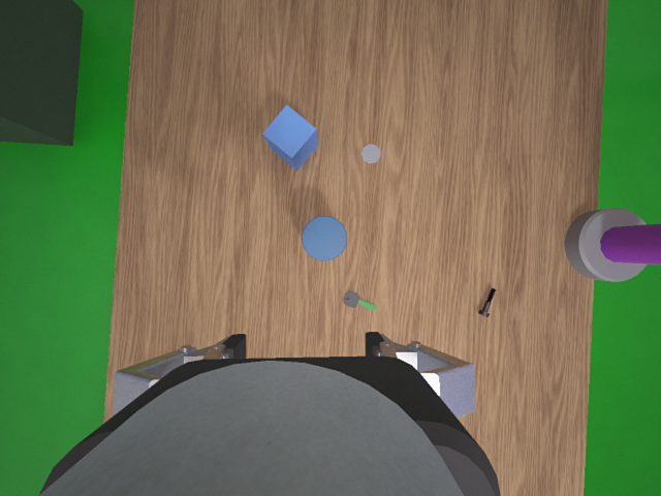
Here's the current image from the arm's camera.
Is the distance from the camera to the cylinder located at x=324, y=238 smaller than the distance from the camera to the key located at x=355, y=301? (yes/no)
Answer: yes
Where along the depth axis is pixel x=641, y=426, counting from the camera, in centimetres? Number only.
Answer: 103.9
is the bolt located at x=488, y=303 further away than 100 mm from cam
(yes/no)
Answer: yes
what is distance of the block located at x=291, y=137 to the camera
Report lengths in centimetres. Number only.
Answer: 25.6
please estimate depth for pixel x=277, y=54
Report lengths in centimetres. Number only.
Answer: 29.9
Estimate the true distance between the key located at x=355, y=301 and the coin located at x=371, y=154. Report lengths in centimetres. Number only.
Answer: 18.7
